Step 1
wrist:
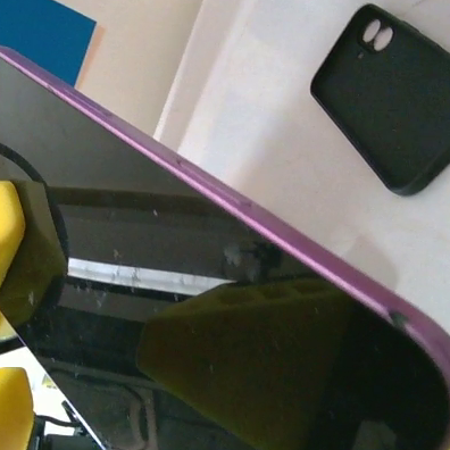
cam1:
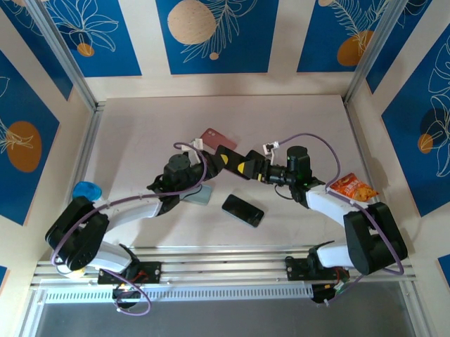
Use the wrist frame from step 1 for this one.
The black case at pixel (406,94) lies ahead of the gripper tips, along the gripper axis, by 0.21 meters.
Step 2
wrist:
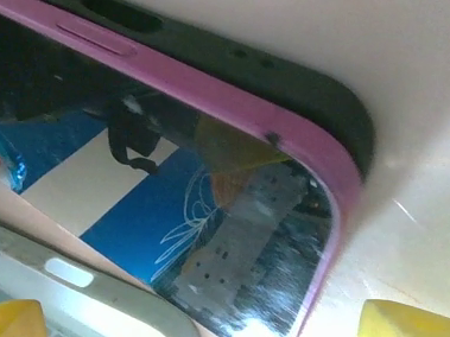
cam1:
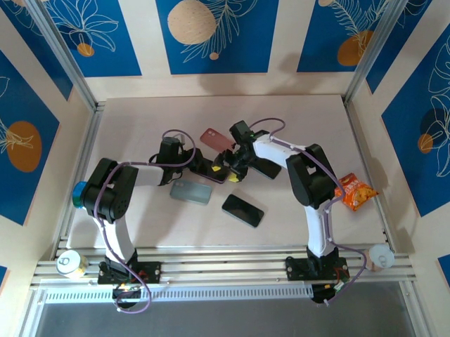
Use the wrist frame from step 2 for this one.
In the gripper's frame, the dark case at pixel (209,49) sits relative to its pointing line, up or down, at 0.05 meters up.
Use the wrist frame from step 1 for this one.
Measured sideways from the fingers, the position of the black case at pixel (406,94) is 0.12 meters to the right.
